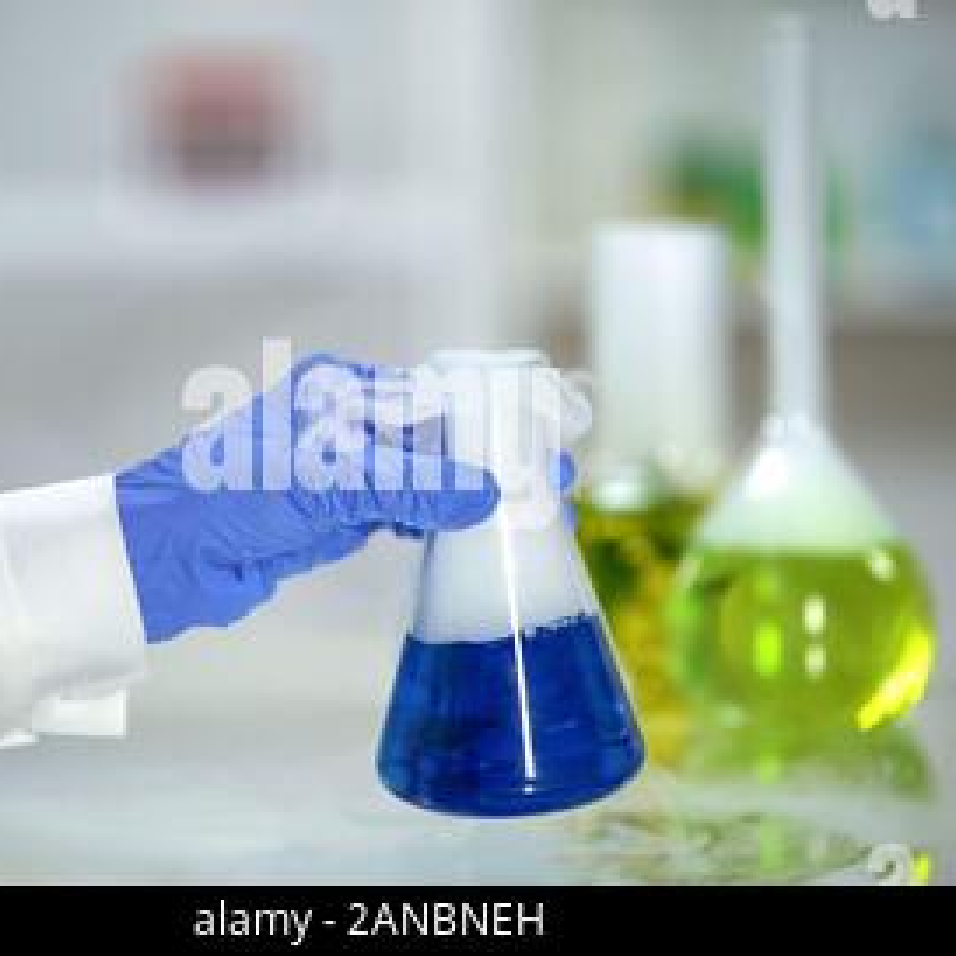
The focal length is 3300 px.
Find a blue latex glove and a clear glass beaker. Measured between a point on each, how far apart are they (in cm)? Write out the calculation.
Blue latex glove: pixel (281, 513), depth ≈ 104.3 cm
Clear glass beaker: pixel (509, 625), depth ≈ 104.7 cm
Offset across the image ≈ 8.0 cm
Depth offset = 104.7 − 104.3 = 0.4 cm
Distance = √(offset across the image² + depth offset²) = √(8.0² + 0.4²) = 8.0 cm
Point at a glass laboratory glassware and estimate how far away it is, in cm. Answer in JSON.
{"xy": [796, 516], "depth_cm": 118.4}
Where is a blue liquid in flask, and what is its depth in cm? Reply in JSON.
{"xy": [509, 723], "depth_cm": 103.9}
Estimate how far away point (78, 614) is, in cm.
103.8
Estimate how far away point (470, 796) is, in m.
1.040
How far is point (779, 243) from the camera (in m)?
1.184
